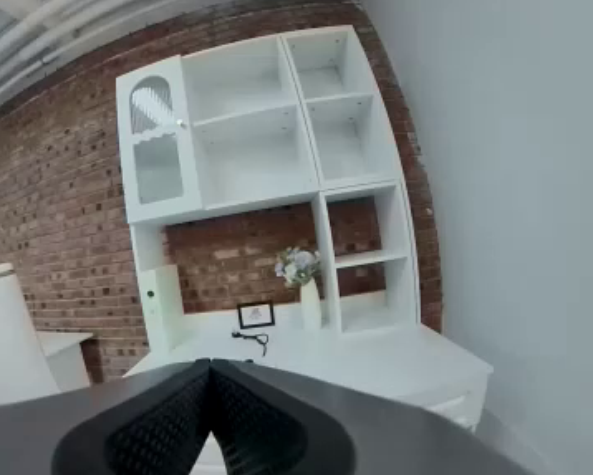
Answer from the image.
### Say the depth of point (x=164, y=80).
approx. 0.809 m

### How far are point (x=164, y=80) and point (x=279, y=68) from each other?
approx. 0.511 m

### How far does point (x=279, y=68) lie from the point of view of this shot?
approx. 1.031 m

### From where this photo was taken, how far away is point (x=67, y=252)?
approx. 1.060 m

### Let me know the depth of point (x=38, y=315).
approx. 1.022 m

